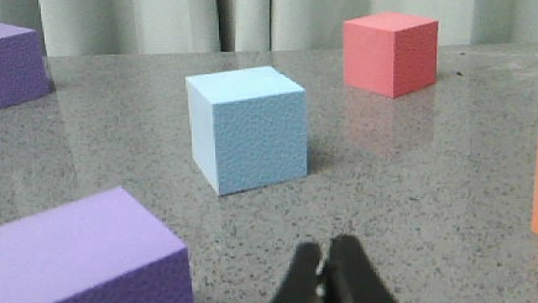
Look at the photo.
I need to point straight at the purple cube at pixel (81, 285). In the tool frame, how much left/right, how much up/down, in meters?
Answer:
left by 0.080 meters, then down by 0.046 meters
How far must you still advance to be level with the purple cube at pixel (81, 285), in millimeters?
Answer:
roughly 64 millimeters
